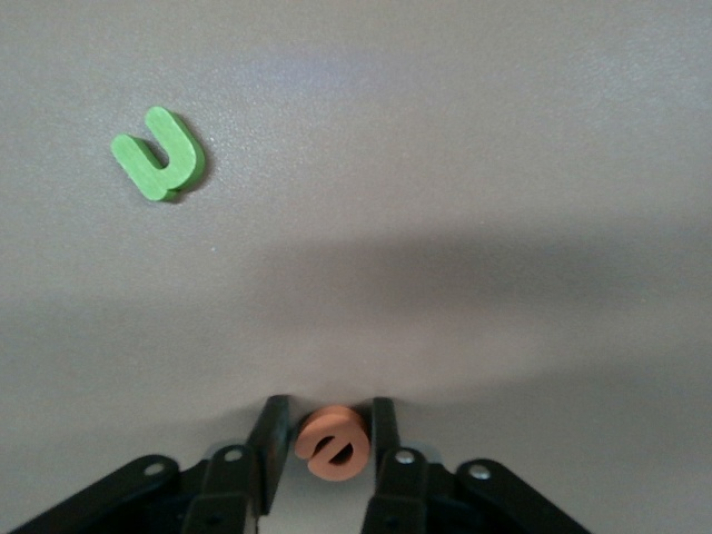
**Check whether the distance from the camera to the spot at (108, 385) is below 9 cm. Yes or no?**
No

**the depth at the spot at (89, 32)? No need to be exact.**
14 cm.

**depth of the spot at (215, 382)
No need to be exact.**
Somewhere near 16 cm.

**What's the distance from my viewpoint to the spot at (628, 147)? No need to be exact.**
Its depth is about 14 cm.

